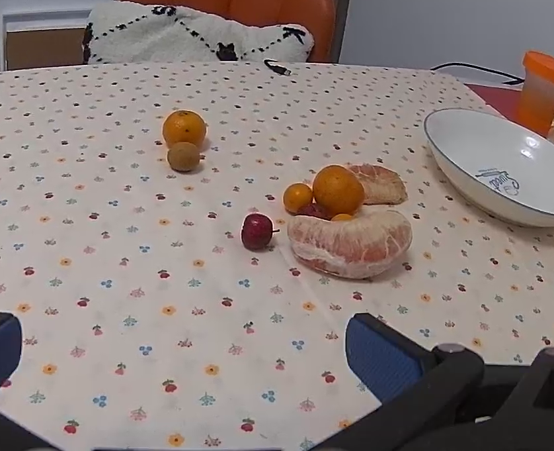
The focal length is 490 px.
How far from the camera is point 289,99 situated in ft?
1.80

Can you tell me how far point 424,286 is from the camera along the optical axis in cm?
33.2

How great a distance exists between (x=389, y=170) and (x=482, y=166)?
14.0 cm

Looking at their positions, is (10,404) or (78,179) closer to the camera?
(10,404)

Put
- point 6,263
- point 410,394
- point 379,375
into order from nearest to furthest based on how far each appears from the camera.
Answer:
1. point 410,394
2. point 379,375
3. point 6,263

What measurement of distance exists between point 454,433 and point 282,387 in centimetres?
19.1

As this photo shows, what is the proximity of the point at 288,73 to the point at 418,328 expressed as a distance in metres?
0.41

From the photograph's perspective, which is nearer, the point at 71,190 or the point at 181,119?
the point at 71,190

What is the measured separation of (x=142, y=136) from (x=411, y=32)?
52.02 inches

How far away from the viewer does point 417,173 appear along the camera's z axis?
458 millimetres

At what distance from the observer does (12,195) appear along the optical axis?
331mm

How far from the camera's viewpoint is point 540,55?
596 millimetres

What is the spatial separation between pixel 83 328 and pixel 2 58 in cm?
153.9

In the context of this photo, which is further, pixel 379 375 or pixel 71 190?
pixel 71 190

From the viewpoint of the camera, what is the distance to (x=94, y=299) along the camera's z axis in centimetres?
27.1

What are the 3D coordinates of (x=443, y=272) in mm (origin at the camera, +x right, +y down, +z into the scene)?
(123, 35, 347)

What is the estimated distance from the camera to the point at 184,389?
237 mm

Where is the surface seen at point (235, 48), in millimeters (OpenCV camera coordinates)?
(-74, -344, 920)

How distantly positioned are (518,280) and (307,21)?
74.8cm

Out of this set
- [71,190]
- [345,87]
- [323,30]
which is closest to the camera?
[71,190]

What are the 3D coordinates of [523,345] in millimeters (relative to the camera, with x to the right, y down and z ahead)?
(171, 81, 300)

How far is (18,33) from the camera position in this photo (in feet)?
4.49

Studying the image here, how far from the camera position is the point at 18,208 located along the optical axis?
0.32 m
